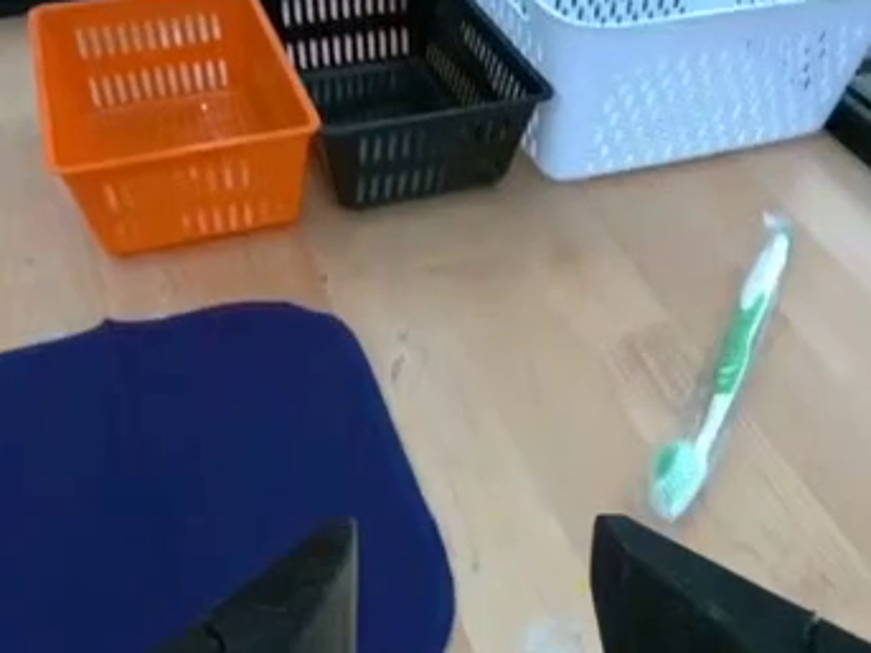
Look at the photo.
Tell me whether the orange basket near (176, 113) is left or right of the end effector. Return JSON. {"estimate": "left"}
Which side would I find the toothbrush near (684, 456) on relative to my fingers, left or right? Return JSON. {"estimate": "right"}
How much more forward travel do the fingers need to be level with the toothbrush near (684, 456) in cm? Return JSON. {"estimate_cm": 17.7}
How much reach is still needed along the approach axis to get level with the orange basket near (176, 113) in cm? Return JSON. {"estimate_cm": 38.3}
Does the direction the gripper faces take it within 2.6 centimetres of the black basket near (425, 87)? Return JSON. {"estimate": false}
In the image seen by the wrist camera, must the arm shift upward or downward to aim at the orange basket near (176, 113)? Return JSON. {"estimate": "up"}
distance from camera to the black basket near (425, 87) in cm? Return JSON. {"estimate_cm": 47.6}
